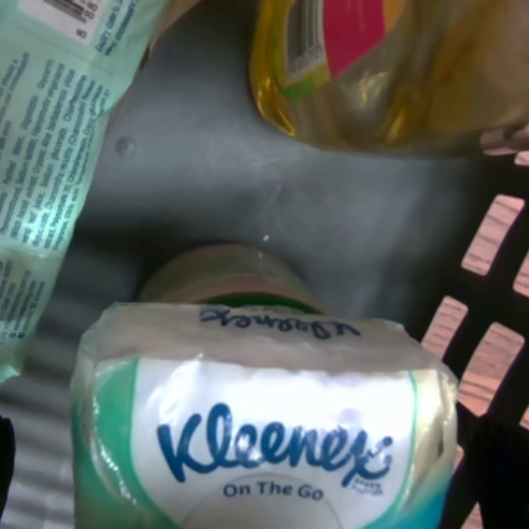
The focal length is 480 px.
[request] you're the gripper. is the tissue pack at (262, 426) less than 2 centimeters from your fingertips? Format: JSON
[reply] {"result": false}
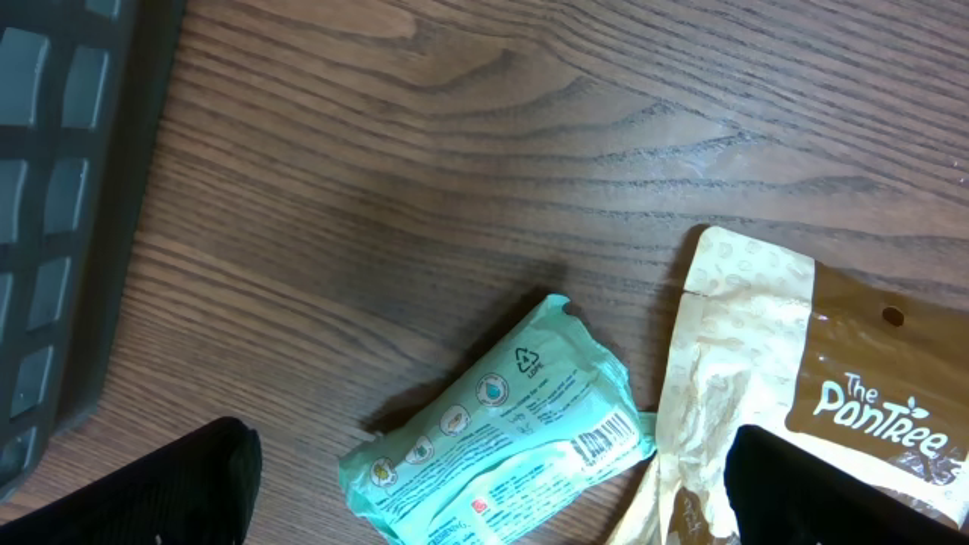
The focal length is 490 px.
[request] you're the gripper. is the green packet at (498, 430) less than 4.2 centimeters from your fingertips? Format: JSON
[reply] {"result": false}
